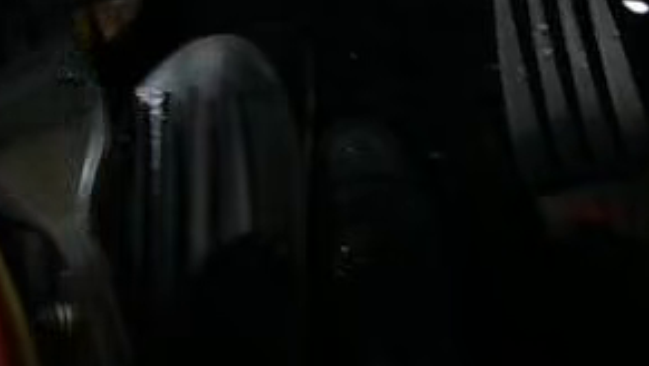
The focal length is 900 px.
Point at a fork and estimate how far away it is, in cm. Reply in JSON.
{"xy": [576, 119], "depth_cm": 16.1}
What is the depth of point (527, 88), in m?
0.164
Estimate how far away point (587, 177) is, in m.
0.154
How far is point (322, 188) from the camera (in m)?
0.145
